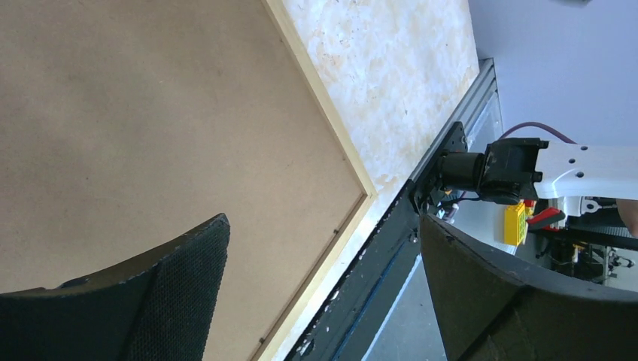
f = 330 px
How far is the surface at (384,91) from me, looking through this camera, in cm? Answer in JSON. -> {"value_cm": 41.7}
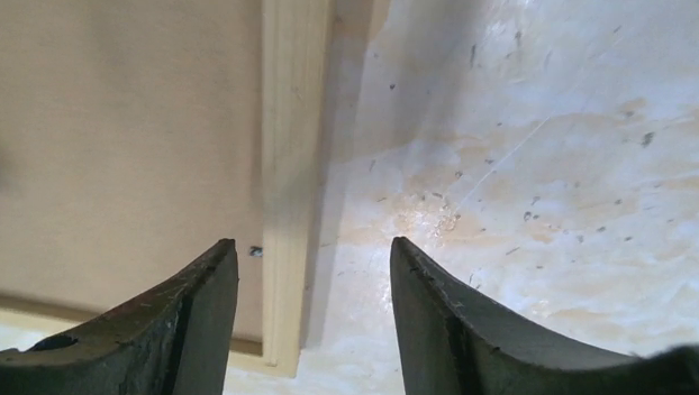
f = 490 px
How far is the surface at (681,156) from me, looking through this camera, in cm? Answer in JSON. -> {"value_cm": 14.2}
